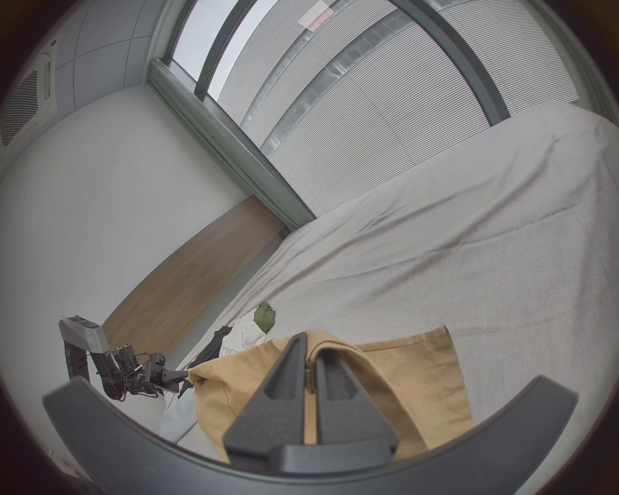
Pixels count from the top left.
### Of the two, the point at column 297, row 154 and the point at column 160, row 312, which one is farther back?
point at column 297, row 154

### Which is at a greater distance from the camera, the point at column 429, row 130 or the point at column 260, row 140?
point at column 260, row 140

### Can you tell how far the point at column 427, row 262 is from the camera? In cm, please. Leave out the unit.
24.5

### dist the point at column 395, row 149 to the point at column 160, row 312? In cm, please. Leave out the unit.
158.9

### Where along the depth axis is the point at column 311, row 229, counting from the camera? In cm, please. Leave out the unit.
104.2

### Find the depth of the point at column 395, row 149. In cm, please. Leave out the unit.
76.8

